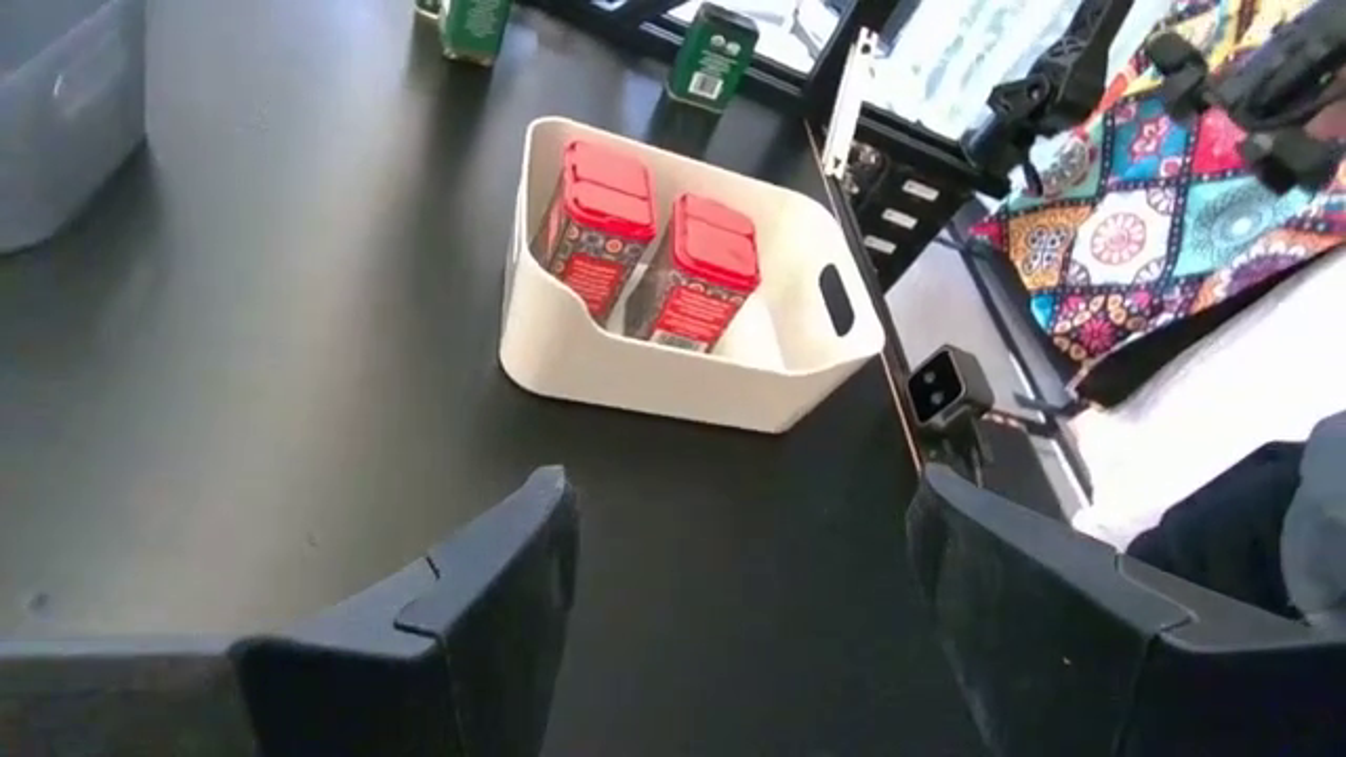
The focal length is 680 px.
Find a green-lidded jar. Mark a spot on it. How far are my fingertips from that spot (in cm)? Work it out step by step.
Where the fingertips would meet: at (742, 504), depth ≈ 11.0 cm
Green-lidded jar: at (711, 62), depth ≈ 63.7 cm
Forward = object depth − fingertip depth = 63.7 − 11.0 = 52.7 cm
Right of the fingertips ≈ 2.1 cm
Down from the fingertips ≈ -32.3 cm
Total distance = √(forward² + right² + down²) = √(52.7² + 2.1² + (-32.3)²) = 61.8 cm
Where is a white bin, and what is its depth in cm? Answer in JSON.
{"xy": [749, 387], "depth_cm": 36.9}
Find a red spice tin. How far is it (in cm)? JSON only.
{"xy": [596, 234], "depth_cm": 33.9}
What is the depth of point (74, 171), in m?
0.297
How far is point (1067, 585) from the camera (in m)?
0.068
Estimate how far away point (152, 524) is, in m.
0.249
